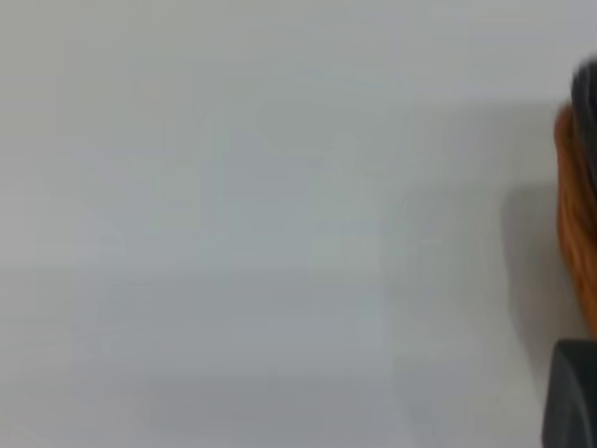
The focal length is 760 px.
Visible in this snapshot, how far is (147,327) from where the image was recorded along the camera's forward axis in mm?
456

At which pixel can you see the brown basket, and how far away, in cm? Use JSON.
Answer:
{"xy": [582, 241], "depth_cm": 42.6}

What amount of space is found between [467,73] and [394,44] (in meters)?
0.065

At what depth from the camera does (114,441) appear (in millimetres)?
415

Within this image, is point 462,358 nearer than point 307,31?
Yes

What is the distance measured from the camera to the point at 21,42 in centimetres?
59.4

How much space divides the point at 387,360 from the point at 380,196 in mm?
124

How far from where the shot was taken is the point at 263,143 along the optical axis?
1.799ft

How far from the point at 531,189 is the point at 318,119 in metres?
0.162

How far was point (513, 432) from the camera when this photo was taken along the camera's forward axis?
1.412 feet

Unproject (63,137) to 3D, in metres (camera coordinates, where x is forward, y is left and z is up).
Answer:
(0.541, 0.164, 0.061)

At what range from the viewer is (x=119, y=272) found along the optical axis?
477mm

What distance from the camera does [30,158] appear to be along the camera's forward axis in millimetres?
528

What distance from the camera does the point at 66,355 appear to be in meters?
0.443

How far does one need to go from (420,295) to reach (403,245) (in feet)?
0.129

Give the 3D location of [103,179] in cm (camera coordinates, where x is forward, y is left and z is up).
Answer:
(52.0, 13.2, 3.0)

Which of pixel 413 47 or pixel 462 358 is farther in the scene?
pixel 413 47
